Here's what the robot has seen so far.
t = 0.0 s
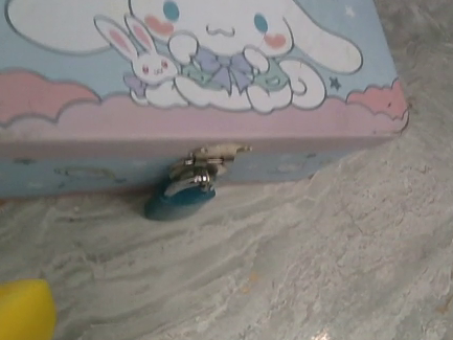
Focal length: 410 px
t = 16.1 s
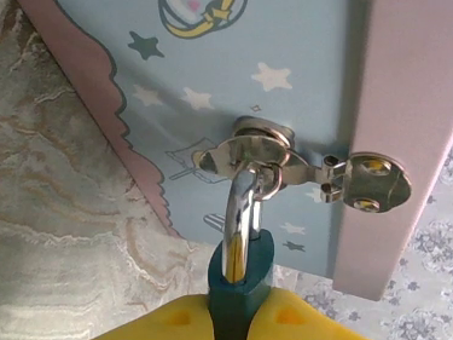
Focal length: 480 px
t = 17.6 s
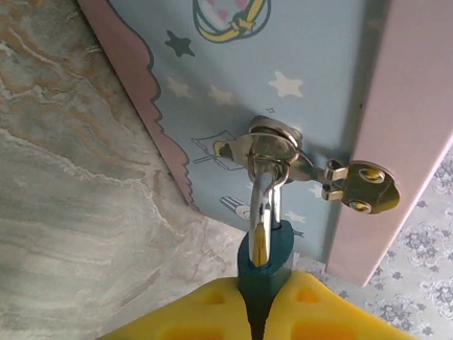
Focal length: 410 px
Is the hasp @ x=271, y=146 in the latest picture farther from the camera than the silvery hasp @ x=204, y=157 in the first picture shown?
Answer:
No.
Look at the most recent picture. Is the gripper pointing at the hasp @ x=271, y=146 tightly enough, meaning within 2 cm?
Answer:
No.
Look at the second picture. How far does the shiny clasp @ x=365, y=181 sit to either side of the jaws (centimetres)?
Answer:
Right by 2.7 cm.
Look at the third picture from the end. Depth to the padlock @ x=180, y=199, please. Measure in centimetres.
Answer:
16.2 cm.
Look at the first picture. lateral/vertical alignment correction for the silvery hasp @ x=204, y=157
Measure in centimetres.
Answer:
Left by 1.6 cm, up by 0.6 cm.
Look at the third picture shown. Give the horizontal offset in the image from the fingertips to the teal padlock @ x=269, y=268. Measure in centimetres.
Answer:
Right by 0.3 cm.
